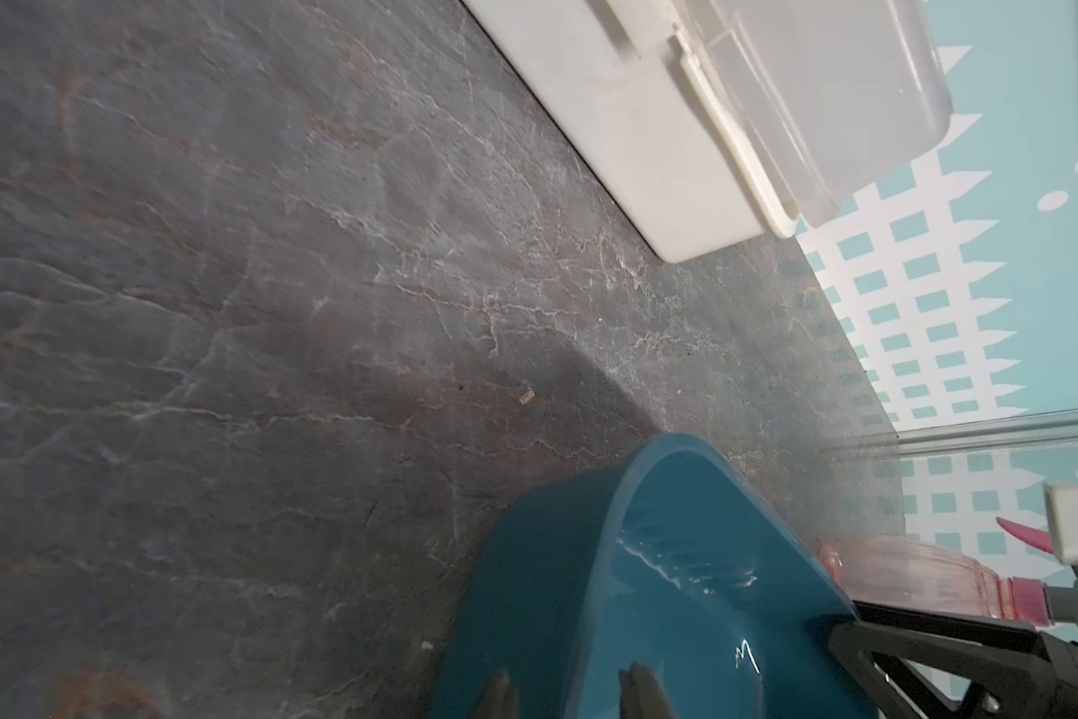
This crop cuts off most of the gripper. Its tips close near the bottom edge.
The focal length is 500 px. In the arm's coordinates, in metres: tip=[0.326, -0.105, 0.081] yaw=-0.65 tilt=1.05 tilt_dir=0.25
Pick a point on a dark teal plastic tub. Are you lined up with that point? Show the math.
Dark teal plastic tub: pixel (641, 561)
Where the gripper would land, going straight down: (541, 697)
Error right in the picture ~ 0.116 m
Error up in the picture ~ 0.027 m
Picture right, in the arm's axes = (cos(yaw), sin(yaw)) = (cos(-0.65), sin(-0.65)) = (0.796, -0.605)
Picture up, in the arm's axes = (-sin(yaw), cos(yaw)) = (0.605, 0.796)
Move = error right * picture right + error up * picture up = 0.116 * (0.796, -0.605) + 0.027 * (0.605, 0.796) = (0.109, -0.049) m
Goal = tip + move = (0.326, -0.105) + (0.109, -0.049) = (0.435, -0.154) m
Length of the move = sqrt(0.109**2 + (-0.049)**2) = 0.120 m
Lined up (within 0.02 m)? 0.120 >= 0.02, so no
